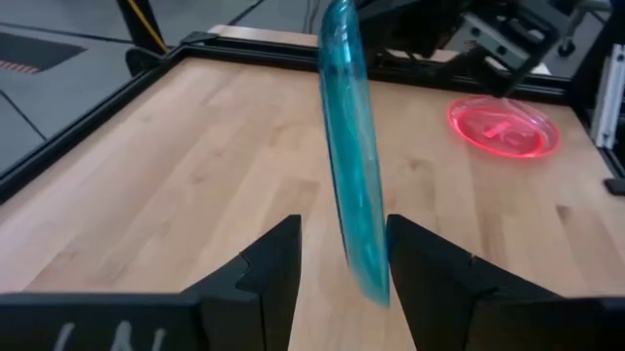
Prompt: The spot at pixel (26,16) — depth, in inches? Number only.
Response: 129.0

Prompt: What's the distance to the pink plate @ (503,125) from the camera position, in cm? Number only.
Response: 48.5

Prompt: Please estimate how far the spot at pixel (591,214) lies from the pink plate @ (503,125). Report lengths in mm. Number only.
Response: 175

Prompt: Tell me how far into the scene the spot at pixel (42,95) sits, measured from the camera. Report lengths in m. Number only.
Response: 2.237

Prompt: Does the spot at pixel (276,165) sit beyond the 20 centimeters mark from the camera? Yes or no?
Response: Yes

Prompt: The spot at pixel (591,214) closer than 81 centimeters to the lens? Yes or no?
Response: Yes

